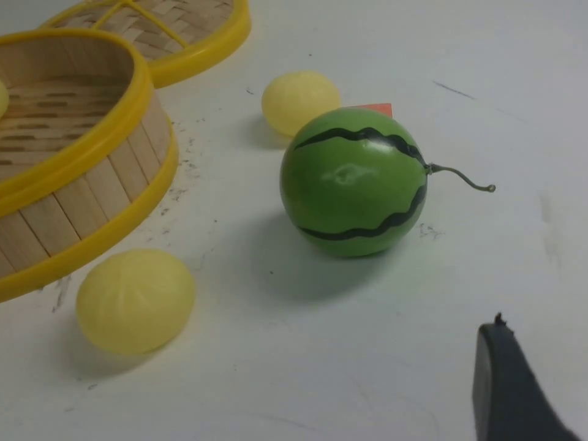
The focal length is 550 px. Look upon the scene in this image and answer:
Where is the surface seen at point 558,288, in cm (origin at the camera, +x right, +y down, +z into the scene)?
(12.8, 3.3, 26.0)

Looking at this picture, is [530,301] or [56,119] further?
[56,119]

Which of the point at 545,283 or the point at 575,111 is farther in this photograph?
the point at 575,111

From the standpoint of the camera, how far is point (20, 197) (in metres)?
0.296

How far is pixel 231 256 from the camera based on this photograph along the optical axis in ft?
1.043

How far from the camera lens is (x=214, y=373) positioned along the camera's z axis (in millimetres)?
262

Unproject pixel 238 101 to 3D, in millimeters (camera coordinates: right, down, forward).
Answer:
(-44, -95, 449)

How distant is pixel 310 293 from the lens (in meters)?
0.287

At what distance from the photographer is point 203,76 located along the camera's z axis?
19.31 inches

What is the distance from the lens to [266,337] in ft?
0.890

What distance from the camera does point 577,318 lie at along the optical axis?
0.246 m

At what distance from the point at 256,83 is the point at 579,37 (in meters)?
0.265

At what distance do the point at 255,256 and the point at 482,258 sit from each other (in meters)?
0.124

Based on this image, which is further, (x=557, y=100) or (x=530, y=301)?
(x=557, y=100)

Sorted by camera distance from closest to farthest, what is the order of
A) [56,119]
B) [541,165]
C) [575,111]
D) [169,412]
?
[169,412] → [541,165] → [575,111] → [56,119]

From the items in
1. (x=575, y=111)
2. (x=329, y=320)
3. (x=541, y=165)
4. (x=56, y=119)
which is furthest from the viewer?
(x=56, y=119)

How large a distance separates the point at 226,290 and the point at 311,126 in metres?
0.098

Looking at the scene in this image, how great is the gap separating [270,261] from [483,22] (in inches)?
12.52

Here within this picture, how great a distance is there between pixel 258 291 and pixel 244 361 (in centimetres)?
4.3

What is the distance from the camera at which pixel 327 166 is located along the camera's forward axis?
10.01 inches

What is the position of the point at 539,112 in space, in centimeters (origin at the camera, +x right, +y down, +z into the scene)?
(16.8, -7.4, 37.0)

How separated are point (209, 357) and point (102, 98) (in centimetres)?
24.3

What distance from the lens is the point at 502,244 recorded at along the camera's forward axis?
0.943 feet
